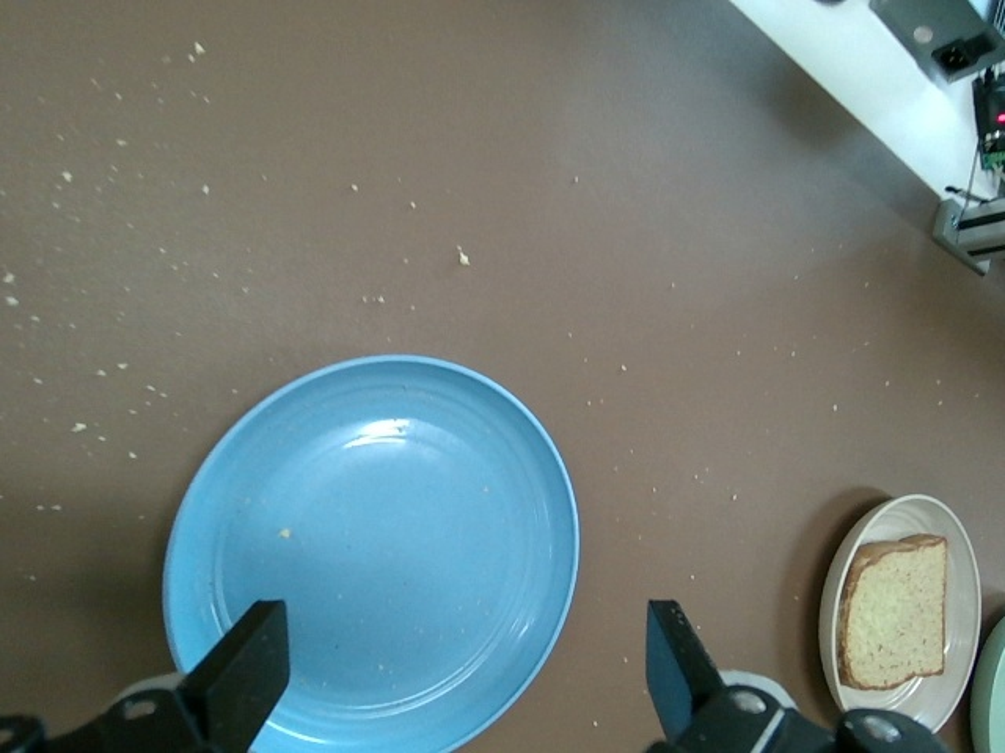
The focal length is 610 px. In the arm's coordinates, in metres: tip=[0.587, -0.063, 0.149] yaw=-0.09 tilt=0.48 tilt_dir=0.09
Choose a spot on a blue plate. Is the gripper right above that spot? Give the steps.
Blue plate: at (388, 494)
Spot straight below the gripper: (350, 513)
Offset right in the image ≈ 0.019 m
Offset up in the image ≈ 0.007 m
Image right, in the arm's axes = (cos(yaw), sin(yaw)) = (cos(-0.09), sin(-0.09)) = (0.996, -0.090)
Image up, in the arm's axes = (-sin(yaw), cos(yaw)) = (0.090, 0.996)
Move = offset right * image right + offset up * image up = 0.019 * (0.996, -0.090) + 0.007 * (0.090, 0.996) = (0.020, 0.005) m
New position = tip + move = (0.587, -0.063) + (0.020, 0.005) = (0.607, -0.058) m
Length of the move = sqrt(0.020^2 + 0.005^2) = 0.021 m
Lined up (within 0.02 m)? 0.021 >= 0.02, so no
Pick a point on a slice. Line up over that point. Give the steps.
Slice: at (891, 615)
Spot straight below the gripper: (350, 513)
Offset right in the image ≈ 0.407 m
Offset up in the image ≈ -0.124 m
Image right, in the arm's axes = (cos(yaw), sin(yaw)) = (cos(-0.09), sin(-0.09)) = (0.996, -0.090)
Image up, in the arm's axes = (-sin(yaw), cos(yaw)) = (0.090, 0.996)
Move = offset right * image right + offset up * image up = 0.407 * (0.996, -0.090) + (-0.124) * (0.090, 0.996) = (0.394, -0.160) m
New position = tip + move = (0.587, -0.063) + (0.394, -0.160) = (0.981, -0.223) m
Length of the move = sqrt(0.394^2 + (-0.160)^2) = 0.425 m
Lined up already (within 0.02 m)? 0.425 >= 0.02, so no
